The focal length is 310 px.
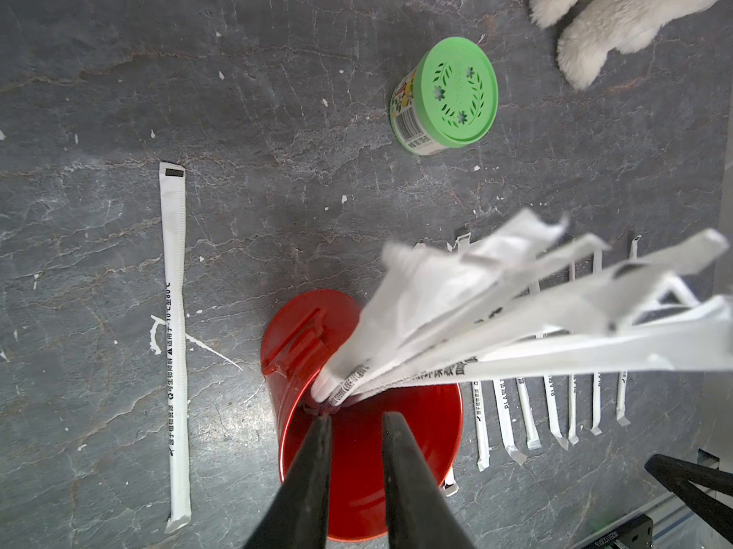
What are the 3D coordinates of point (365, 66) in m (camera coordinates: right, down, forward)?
(-0.001, -0.155, 0.239)

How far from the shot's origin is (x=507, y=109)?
0.300 m

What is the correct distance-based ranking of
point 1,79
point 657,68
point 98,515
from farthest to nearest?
point 657,68
point 98,515
point 1,79

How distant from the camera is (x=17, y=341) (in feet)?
0.575

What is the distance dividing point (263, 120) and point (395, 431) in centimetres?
20.7

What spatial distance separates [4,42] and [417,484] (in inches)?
10.96

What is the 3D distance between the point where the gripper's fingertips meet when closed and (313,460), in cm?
2.3

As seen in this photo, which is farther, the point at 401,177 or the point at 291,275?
the point at 401,177

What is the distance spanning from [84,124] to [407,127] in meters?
0.208

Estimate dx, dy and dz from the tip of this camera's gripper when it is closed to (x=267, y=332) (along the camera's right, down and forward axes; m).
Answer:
(-0.070, -0.008, 0.128)

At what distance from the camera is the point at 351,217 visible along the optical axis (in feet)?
0.813

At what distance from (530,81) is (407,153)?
0.528 feet

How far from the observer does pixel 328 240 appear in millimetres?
242

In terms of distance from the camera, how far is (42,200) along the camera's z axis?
172 mm

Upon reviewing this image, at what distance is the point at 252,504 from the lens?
242 mm

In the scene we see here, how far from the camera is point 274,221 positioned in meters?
0.224

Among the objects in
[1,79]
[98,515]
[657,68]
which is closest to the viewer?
[1,79]

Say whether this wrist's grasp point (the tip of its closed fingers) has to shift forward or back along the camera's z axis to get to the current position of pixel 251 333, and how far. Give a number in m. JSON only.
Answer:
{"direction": "forward", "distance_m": 0.130}

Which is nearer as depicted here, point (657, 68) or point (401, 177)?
point (401, 177)

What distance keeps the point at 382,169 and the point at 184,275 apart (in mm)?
166

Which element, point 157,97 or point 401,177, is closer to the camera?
point 157,97

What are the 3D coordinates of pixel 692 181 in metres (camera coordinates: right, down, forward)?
(0.465, -0.125, 0.449)

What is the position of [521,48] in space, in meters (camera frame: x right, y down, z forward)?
(0.151, -0.208, 0.299)

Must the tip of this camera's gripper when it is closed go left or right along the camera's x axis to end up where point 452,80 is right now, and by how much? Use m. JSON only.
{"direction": "right", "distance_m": 0.063}

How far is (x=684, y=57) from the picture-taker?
0.410 metres

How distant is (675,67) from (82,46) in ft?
2.070

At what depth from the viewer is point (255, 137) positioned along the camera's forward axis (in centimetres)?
21.3
